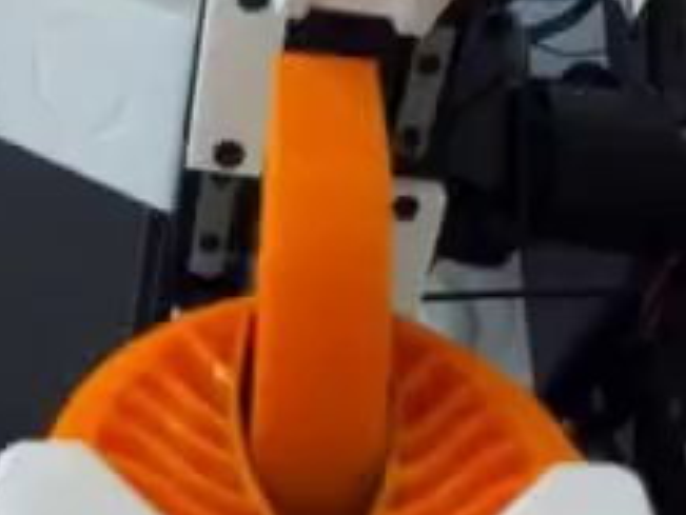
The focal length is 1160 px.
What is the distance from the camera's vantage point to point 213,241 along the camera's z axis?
30.1 centimetres

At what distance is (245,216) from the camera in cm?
29.5

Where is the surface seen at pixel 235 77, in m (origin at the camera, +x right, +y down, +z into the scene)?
(-0.025, -0.042, 0.271)

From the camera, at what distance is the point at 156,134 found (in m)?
0.30

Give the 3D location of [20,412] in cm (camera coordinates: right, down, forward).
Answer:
(-52.7, 25.3, 186.3)

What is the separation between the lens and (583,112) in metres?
0.41

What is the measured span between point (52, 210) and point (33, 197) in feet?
0.13

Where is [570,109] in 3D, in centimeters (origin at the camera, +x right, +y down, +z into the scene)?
(7.9, -5.2, 41.0)

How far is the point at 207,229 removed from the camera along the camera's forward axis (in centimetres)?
29.9

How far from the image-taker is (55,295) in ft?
6.35

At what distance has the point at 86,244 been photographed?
1.98m

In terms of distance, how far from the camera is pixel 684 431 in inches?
16.05

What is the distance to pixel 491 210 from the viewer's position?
0.40 meters
